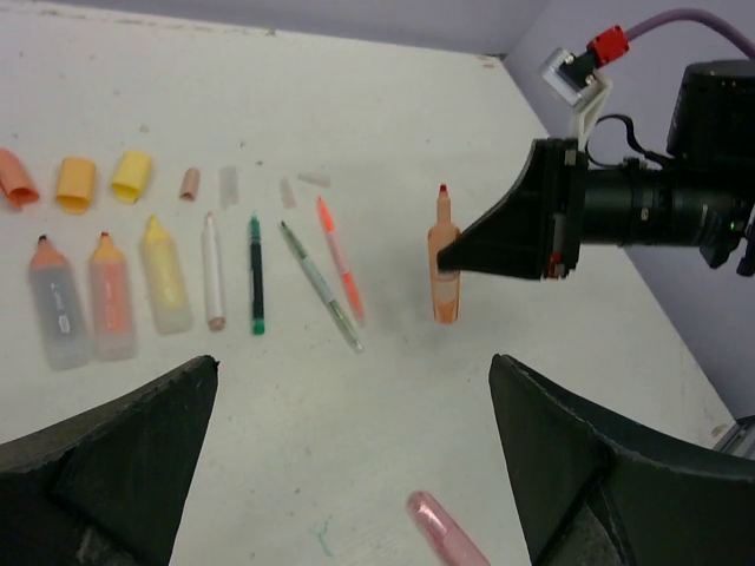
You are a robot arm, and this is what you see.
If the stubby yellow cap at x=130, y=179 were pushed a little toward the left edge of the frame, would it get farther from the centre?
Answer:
yes
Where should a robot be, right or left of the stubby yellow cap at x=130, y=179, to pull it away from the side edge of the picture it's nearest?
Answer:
right
